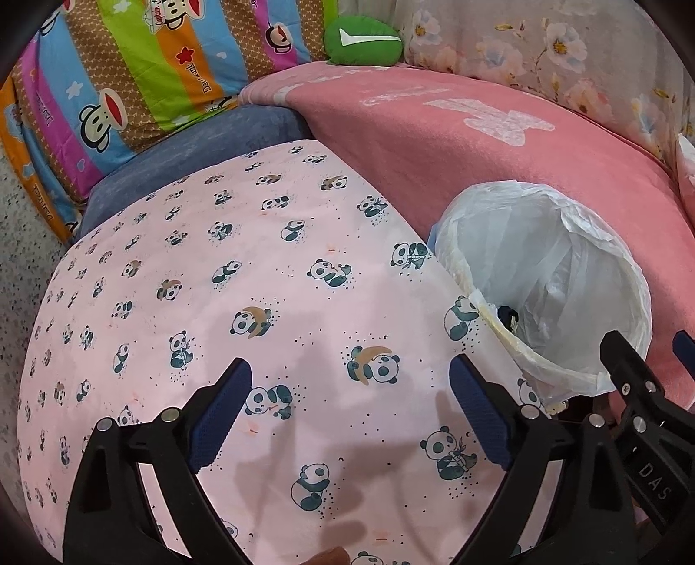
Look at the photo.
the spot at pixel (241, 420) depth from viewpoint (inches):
6.1
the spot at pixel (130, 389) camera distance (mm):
168
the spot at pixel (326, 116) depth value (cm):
54.8
